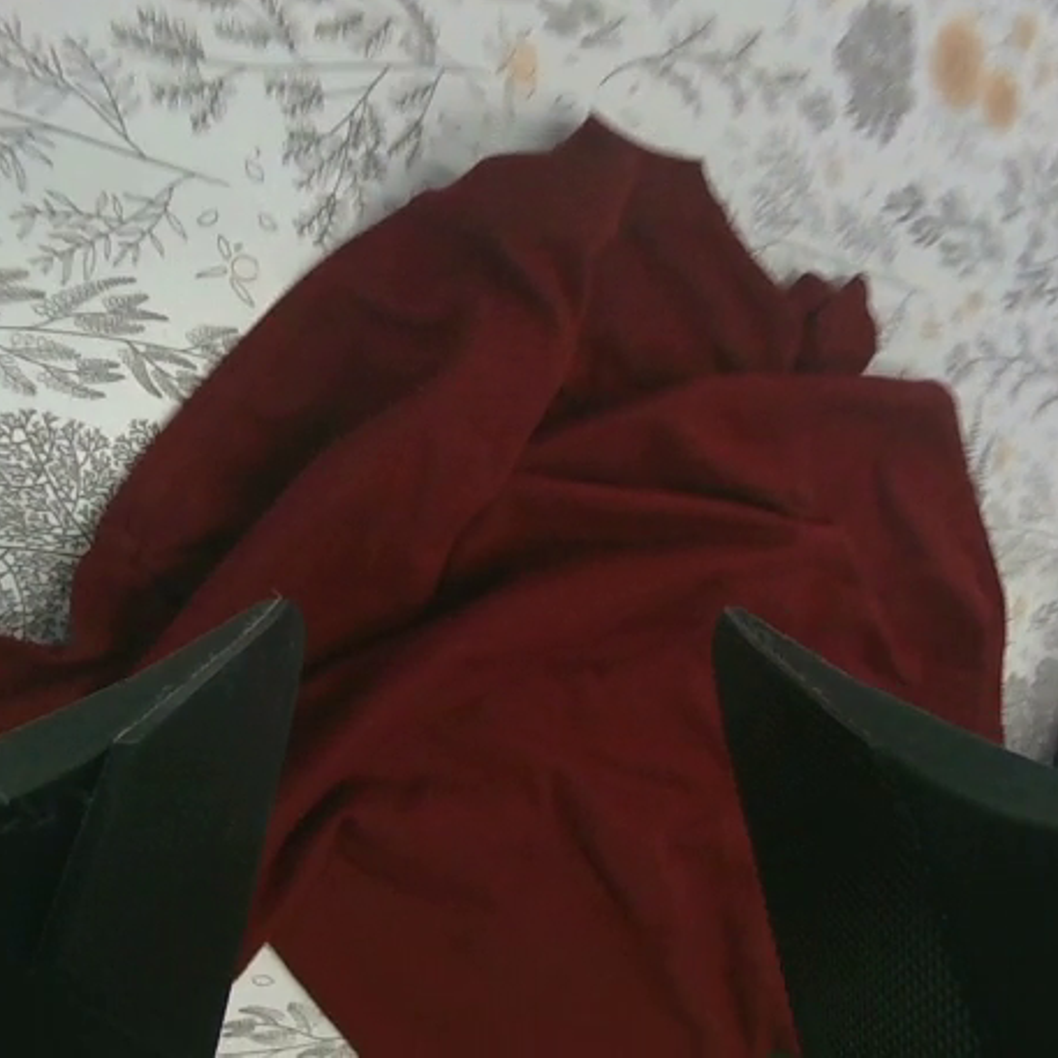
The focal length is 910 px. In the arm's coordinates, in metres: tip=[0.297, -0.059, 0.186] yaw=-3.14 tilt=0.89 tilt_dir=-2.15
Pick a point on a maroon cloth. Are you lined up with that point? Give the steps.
Maroon cloth: pixel (529, 596)
Going straight down, the gripper lands at: (213, 492)
Gap right in the image ≈ 0.097 m
Gap up in the image ≈ -0.039 m
Image right, in the arm's axes = (cos(yaw), sin(yaw)) = (cos(-3.14), sin(-3.14)) = (-1.000, -0.002)
Image up, in the arm's axes = (-sin(yaw), cos(yaw)) = (0.002, -1.000)
Move = gap right × image right + gap up × image up = 0.097 × (-1.000, -0.002) + (-0.039) × (0.002, -1.000) = (-0.097, 0.039) m
Goal = tip + move = (0.297, -0.059) + (-0.097, 0.039) = (0.200, -0.020) m
Length of the move = √((-0.097)² + 0.039²) = 0.105 m
Lined up (within 0.02 m)? 0.105 ≥ 0.02, so no
